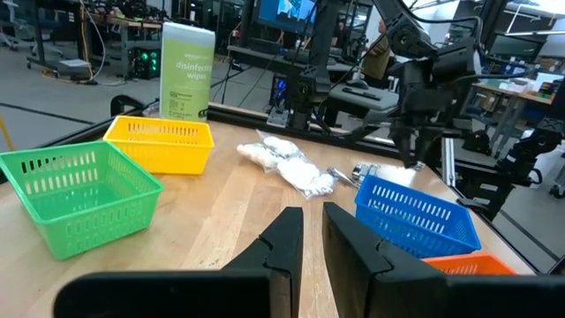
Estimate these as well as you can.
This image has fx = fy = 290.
If this photo were flipped top-to-bottom, on which side of centre would the blue tray at (409, 211) be: left or right?
right

Looking at this photo's reflection in a mirror, which side of the picture is the orange tray at (473, 264) on, left or right?
left

